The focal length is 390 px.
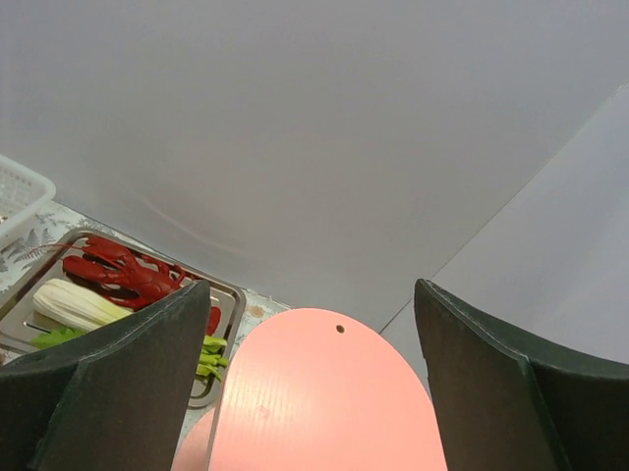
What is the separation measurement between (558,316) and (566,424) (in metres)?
0.43

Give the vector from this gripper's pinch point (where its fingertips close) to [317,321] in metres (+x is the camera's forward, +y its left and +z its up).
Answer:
(0.177, -0.004, -0.050)

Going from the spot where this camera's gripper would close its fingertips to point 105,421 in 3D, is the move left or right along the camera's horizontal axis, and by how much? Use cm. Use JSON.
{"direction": "left", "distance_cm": 4.0}

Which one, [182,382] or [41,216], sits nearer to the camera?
[182,382]

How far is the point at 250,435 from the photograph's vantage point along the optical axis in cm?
23.2

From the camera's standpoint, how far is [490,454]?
3.33 inches

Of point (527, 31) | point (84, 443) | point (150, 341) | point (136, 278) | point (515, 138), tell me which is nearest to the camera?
point (84, 443)

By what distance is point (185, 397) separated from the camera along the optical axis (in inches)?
4.81

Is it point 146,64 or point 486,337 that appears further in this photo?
point 146,64

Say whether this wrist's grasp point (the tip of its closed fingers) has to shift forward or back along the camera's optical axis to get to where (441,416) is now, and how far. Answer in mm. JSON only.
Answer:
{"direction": "back", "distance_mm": 32}

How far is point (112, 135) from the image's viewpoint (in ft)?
2.17

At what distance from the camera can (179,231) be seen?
75.8 centimetres

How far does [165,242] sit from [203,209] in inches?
5.13

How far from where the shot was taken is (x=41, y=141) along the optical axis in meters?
0.69

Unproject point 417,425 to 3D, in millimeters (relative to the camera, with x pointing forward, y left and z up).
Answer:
(296, -79, -144)

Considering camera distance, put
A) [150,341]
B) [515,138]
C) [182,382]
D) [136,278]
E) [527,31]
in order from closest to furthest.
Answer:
[150,341] < [182,382] < [527,31] < [515,138] < [136,278]

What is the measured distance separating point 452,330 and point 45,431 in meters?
0.09

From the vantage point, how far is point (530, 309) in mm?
459

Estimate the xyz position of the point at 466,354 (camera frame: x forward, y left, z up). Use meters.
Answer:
(0.097, -0.038, -0.029)

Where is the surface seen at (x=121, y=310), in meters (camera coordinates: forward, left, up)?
(0.606, 0.306, -0.112)

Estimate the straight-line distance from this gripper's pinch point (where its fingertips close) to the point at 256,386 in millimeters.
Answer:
139

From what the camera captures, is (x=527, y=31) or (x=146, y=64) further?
(x=146, y=64)

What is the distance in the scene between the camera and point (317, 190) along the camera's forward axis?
0.65m

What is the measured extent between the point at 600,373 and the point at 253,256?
2.371 feet

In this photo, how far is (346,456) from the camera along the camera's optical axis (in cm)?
25.1

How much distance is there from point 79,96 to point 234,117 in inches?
10.53
